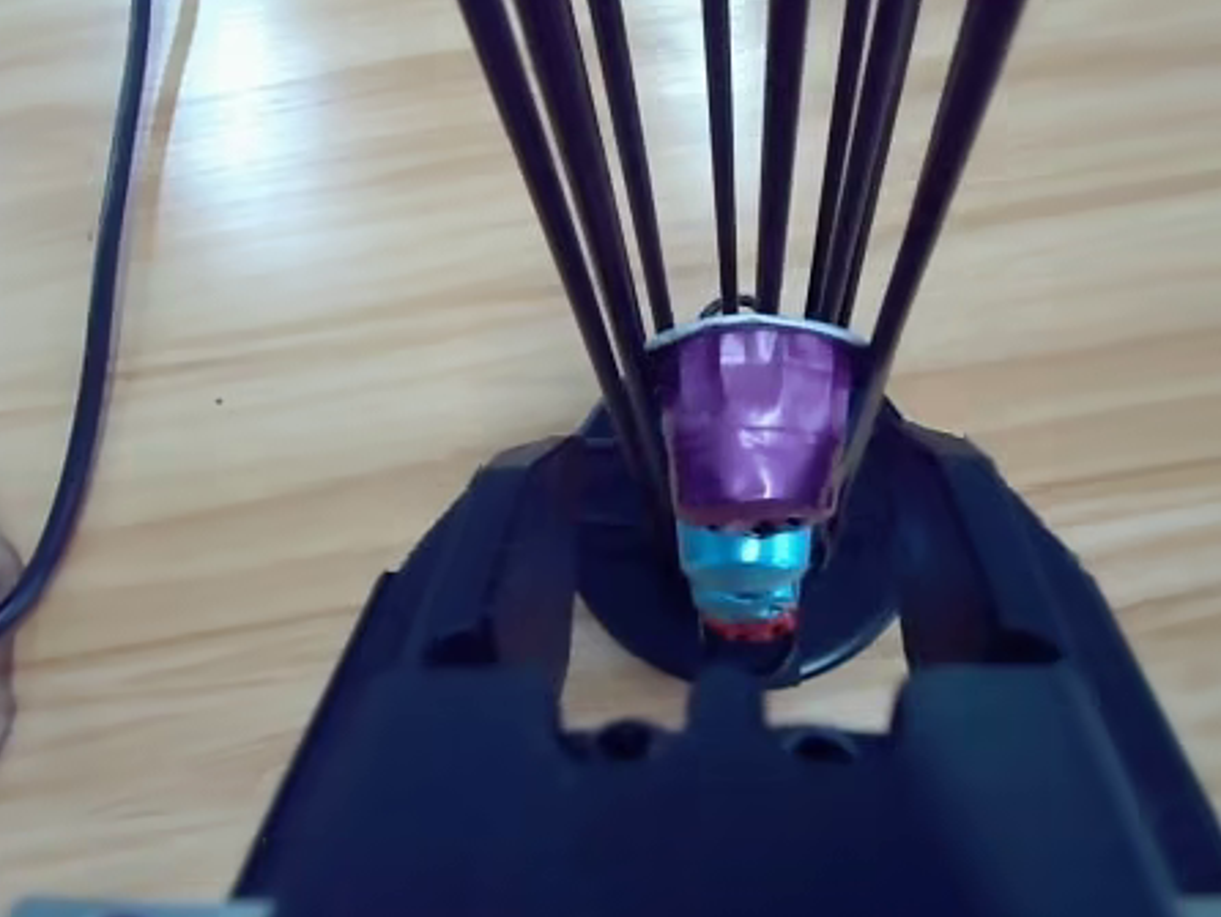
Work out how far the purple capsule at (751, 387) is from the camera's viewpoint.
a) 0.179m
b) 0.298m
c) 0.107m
c
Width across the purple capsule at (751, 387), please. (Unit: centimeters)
2.5cm
